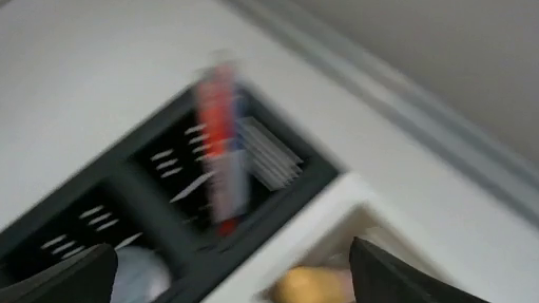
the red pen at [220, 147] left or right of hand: Left.
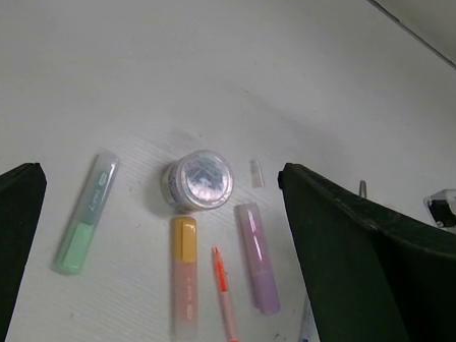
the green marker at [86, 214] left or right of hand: Left.
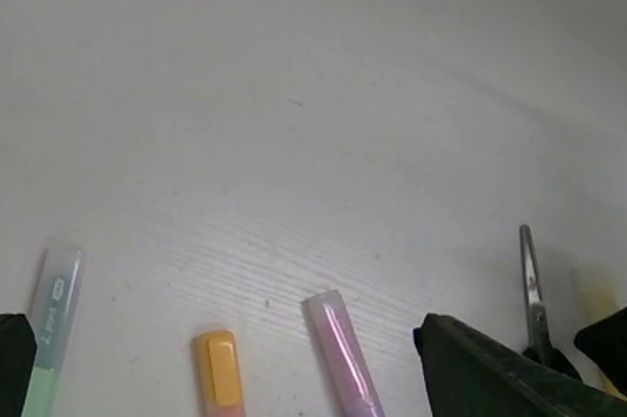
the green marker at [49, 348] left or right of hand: Left.
